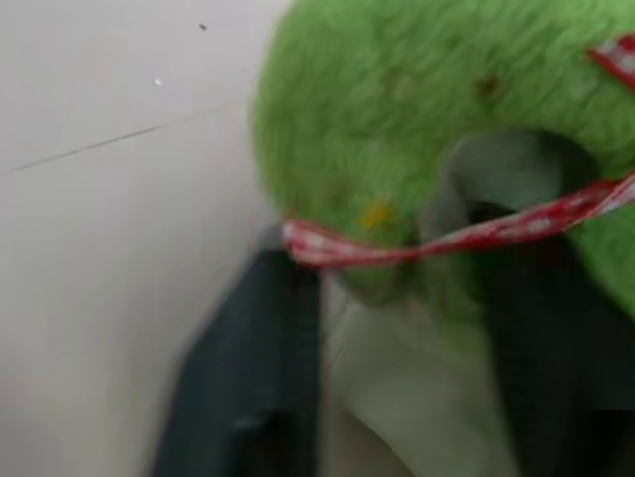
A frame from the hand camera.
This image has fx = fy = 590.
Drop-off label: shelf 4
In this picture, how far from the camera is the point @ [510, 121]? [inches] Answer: Around 3.2 in.
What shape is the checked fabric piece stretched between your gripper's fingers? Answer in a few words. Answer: A long, thin strip
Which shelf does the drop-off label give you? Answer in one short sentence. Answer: The label gives shelf 4.
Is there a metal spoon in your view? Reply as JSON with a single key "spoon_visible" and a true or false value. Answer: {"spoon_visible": false}
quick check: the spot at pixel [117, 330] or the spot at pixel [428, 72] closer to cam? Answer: The spot at pixel [428, 72].
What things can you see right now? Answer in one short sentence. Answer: I see a fuzzy green item, a red-and-white checked ribbon, dark gripper fingers and a pale surface.
